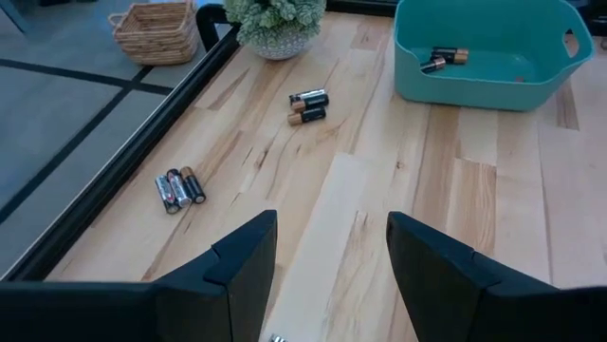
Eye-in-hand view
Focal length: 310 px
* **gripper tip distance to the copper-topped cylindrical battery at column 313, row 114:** 299 millimeters
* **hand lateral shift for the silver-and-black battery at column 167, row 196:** 162 millimeters left
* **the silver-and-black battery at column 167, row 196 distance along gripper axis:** 206 millimeters
